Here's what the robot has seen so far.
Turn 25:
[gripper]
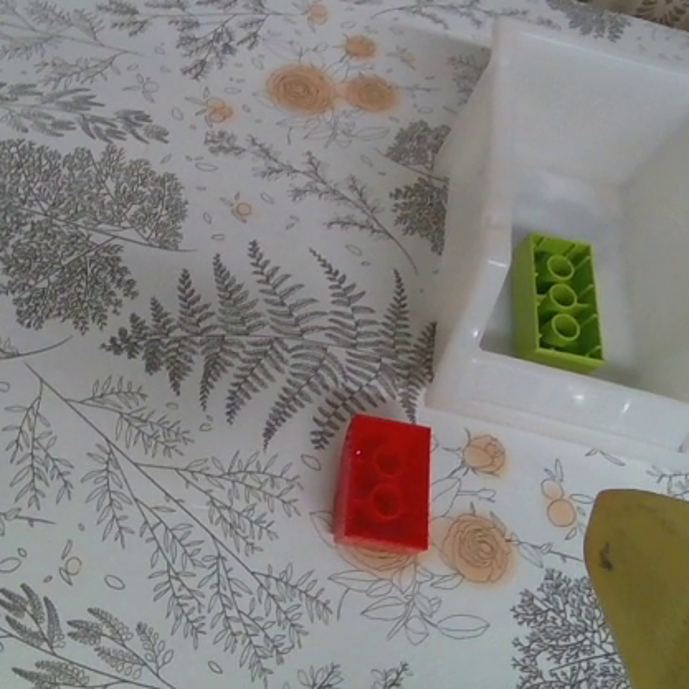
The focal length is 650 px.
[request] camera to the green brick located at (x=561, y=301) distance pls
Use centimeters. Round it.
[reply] 30 centimetres
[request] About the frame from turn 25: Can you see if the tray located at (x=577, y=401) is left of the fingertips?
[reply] No
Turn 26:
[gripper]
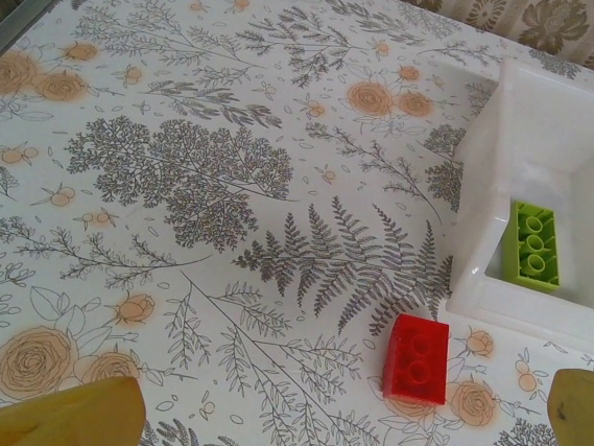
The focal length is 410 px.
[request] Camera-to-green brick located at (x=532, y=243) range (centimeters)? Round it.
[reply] 30 centimetres
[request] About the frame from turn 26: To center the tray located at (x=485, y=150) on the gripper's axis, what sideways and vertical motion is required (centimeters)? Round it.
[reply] 10 centimetres to the right, 1 centimetre up
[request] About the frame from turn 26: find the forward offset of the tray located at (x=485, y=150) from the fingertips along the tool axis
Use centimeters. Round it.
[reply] 20 centimetres
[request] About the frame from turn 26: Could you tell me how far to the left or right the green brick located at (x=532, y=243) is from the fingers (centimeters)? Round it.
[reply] 14 centimetres to the right
